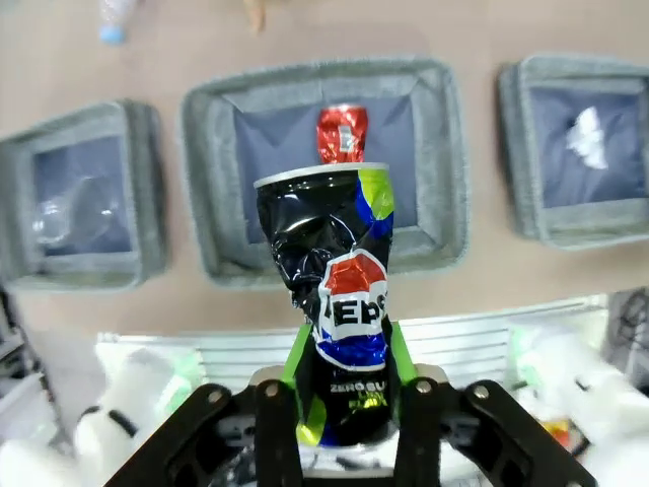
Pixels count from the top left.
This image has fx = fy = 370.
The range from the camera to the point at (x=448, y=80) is 33.1 centimetres.
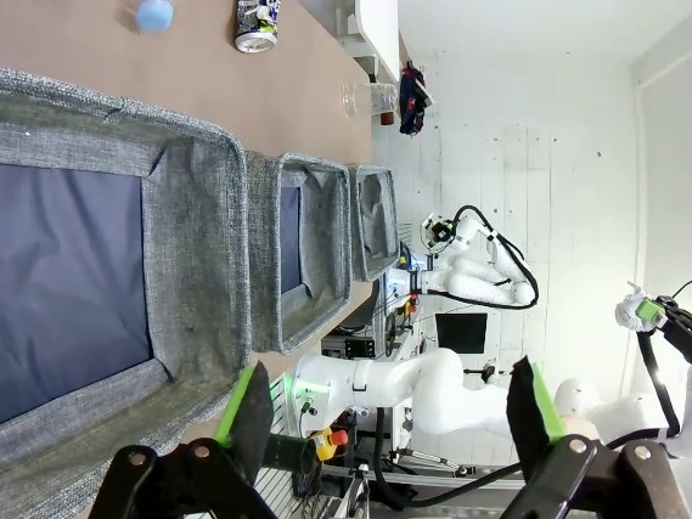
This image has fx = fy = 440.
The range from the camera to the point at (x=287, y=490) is 98.6 centimetres.
